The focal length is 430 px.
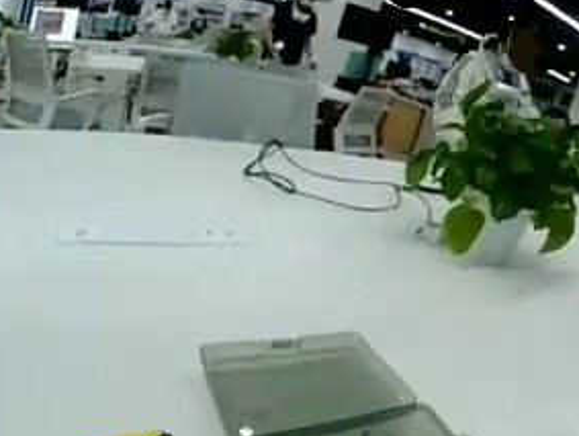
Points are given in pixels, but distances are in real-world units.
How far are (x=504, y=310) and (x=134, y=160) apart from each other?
2.542ft

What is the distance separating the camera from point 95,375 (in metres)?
0.343

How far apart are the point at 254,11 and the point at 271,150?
5533 mm

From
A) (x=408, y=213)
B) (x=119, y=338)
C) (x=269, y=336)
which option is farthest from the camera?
(x=408, y=213)

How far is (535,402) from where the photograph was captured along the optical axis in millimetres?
383

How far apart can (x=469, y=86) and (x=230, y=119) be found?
88.6 centimetres

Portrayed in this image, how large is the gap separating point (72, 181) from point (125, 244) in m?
0.266

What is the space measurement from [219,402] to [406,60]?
5.777m

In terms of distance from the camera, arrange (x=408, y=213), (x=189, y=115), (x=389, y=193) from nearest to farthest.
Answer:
(x=408, y=213) → (x=389, y=193) → (x=189, y=115)

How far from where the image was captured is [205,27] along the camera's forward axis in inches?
236.81

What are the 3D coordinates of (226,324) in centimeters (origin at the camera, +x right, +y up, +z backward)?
(-7.1, -11.1, -45.2)

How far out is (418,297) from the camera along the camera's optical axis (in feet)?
1.867

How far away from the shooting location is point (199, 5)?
5943 millimetres

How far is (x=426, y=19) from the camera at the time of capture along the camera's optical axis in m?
5.216

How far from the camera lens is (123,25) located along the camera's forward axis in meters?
5.762

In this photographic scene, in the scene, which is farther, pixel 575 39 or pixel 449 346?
pixel 575 39

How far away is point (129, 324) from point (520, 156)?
2.000 feet

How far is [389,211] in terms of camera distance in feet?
2.907

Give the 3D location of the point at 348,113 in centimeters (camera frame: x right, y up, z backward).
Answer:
(39.1, 72.8, -293.9)

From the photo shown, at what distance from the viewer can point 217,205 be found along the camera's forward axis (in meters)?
0.748

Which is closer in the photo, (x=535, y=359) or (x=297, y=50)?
(x=535, y=359)

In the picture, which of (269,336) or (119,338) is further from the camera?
(269,336)

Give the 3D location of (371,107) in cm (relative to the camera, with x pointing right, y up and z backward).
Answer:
(56.2, 80.0, -300.6)
